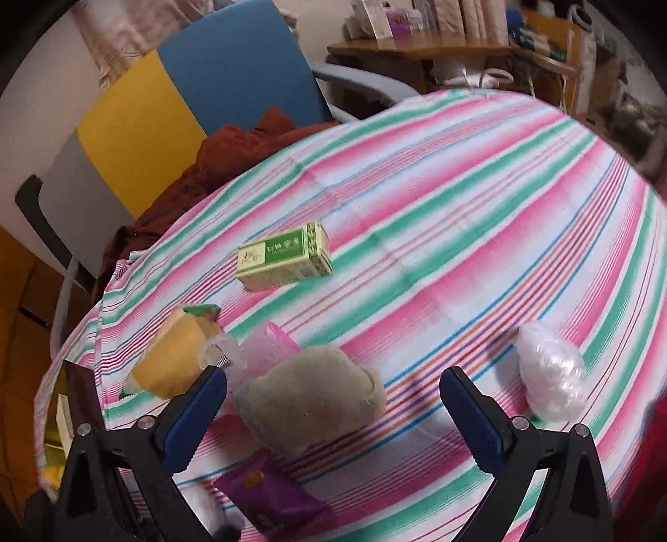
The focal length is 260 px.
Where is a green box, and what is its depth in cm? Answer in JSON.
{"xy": [286, 257], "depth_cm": 18.2}
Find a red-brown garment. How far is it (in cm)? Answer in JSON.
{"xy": [234, 146], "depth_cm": 29.0}
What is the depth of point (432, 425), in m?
0.129
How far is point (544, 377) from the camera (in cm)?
9.6
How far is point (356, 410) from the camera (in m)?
0.116
